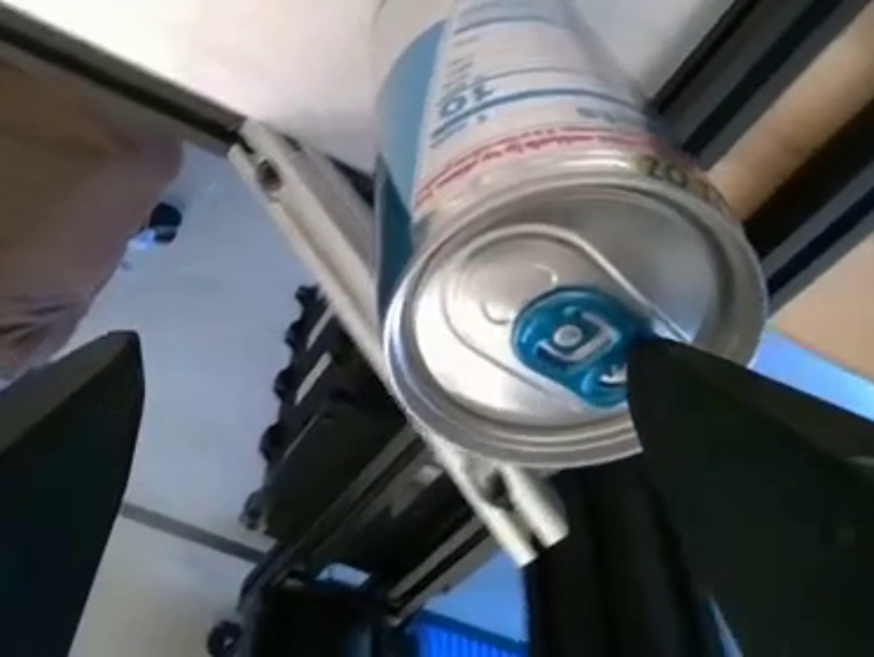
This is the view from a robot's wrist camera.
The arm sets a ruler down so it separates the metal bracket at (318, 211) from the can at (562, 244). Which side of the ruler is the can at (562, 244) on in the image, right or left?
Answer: Right.
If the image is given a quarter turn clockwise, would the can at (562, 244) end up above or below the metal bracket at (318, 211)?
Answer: Below.
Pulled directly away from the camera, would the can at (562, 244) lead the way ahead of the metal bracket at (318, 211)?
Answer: No.
